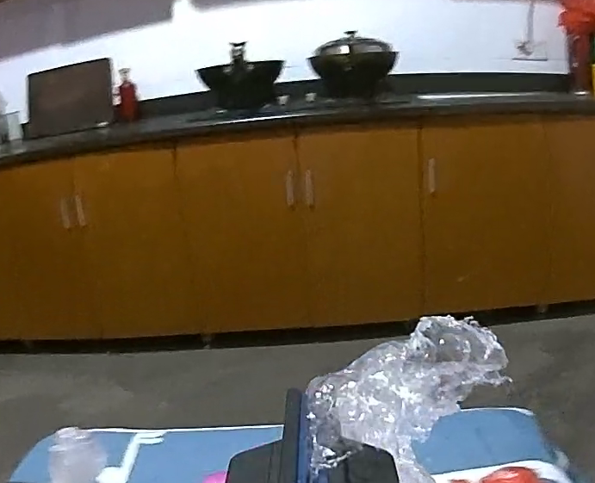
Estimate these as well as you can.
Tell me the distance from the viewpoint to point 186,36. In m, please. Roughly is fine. The camera is 2.0 meters from point 186,36.
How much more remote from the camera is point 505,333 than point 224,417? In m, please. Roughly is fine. 0.3 meters more distance.
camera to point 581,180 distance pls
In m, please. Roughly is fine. Depth: 1.5 meters.
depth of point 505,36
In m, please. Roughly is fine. Roughly 1.9 meters.
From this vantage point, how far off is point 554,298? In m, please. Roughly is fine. About 1.7 meters from the camera.
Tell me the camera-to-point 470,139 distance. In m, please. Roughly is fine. Somewhere near 1.5 meters.
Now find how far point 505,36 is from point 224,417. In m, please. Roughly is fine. Somewhere around 1.8 meters.
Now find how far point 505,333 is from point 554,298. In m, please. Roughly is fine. I get 0.2 meters.
